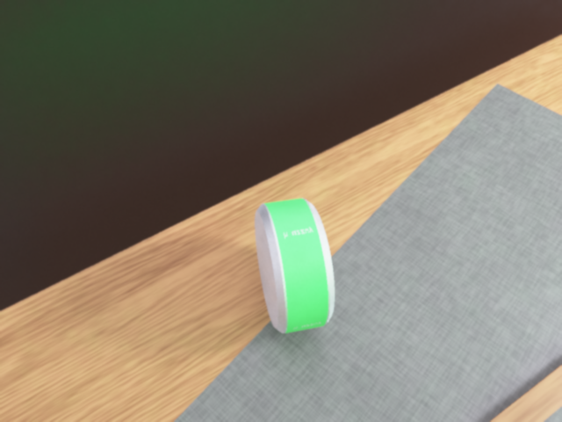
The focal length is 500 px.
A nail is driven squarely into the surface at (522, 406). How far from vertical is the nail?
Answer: 0°.
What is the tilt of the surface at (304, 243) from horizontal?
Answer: 14°.
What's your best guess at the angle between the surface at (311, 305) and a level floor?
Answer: 66°.
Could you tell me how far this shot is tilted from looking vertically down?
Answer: 37°.
